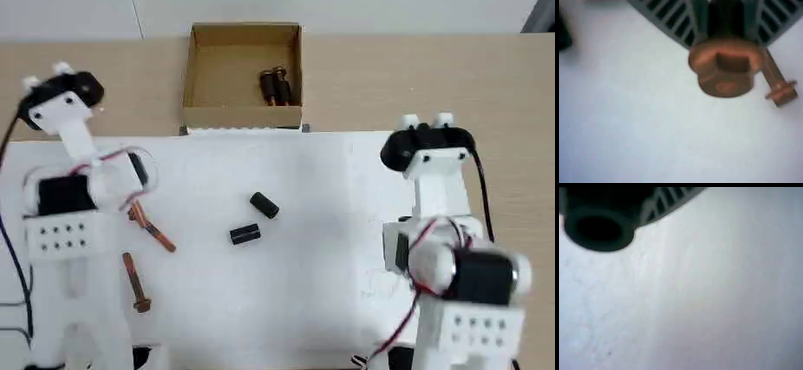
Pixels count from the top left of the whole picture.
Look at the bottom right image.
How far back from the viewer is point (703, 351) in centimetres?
25.9

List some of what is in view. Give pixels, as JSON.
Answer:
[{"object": "black sleeve", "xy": [597, 230]}]
